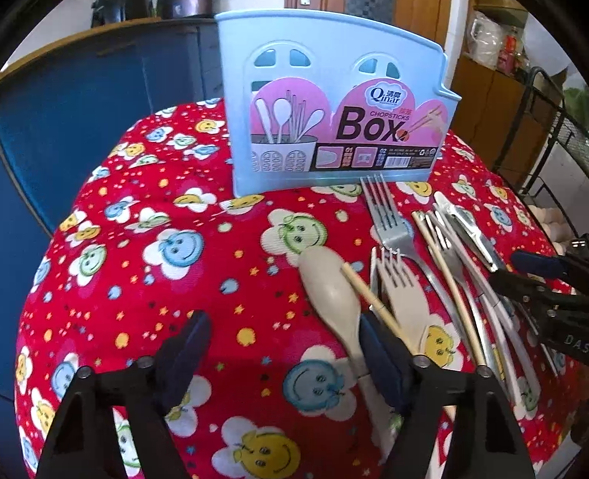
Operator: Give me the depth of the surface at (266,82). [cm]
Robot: 11.3
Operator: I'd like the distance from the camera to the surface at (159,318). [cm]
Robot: 10.9
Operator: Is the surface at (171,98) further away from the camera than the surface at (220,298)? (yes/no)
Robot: Yes
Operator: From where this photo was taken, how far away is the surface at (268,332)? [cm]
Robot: 11.2
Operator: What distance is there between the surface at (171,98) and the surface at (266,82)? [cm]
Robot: 77.0
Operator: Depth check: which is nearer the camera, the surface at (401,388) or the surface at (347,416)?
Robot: surface at (401,388)
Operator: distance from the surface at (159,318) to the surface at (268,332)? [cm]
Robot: 6.1
